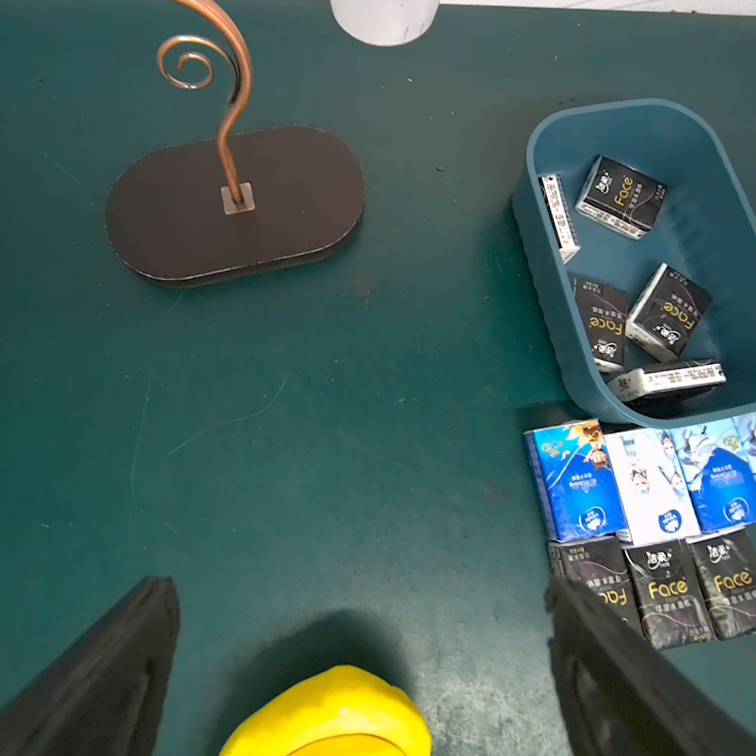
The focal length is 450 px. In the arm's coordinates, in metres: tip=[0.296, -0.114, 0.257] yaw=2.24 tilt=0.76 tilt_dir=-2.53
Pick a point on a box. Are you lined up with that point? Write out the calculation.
Box: pixel (578, 493)
Where the gripper would land if it went straight down: (346, 532)
Gap right in the picture: about 0.164 m
Gap up in the picture: about 0.026 m
Picture right, in the arm's axes = (cos(yaw), sin(yaw)) = (cos(2.24), sin(2.24)) = (-0.620, 0.784)
Picture up, in the arm's axes = (-sin(yaw), cos(yaw)) = (-0.784, -0.620)
Move = gap right * picture right + gap up * picture up = 0.164 * (-0.620, 0.784) + 0.026 * (-0.784, -0.620) = (-0.122, 0.112) m
Goal = tip + move = (0.296, -0.114) + (-0.122, 0.112) = (0.174, -0.002) m
Distance to move = sqrt((-0.122)^2 + 0.112^2) = 0.166 m
Lined up (within 0.02 m)? 0.166 >= 0.02, so no
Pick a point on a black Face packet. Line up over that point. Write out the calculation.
Black Face packet: pixel (588, 562)
Where the gripper would land if it went straight down: (346, 532)
Gap right in the picture: about 0.168 m
Gap up in the picture: about -0.018 m
Picture right, in the arm's axes = (cos(yaw), sin(yaw)) = (cos(2.24), sin(2.24)) = (-0.620, 0.784)
Picture up, in the arm's axes = (-sin(yaw), cos(yaw)) = (-0.784, -0.620)
Move = gap right * picture right + gap up * picture up = 0.168 * (-0.620, 0.784) + (-0.018) * (-0.784, -0.620) = (-0.090, 0.143) m
Goal = tip + move = (0.296, -0.114) + (-0.090, 0.143) = (0.206, 0.029) m
Distance to move = sqrt((-0.090)^2 + 0.143^2) = 0.169 m
Lined up before moving (within 0.02 m)? 0.169 >= 0.02, so no
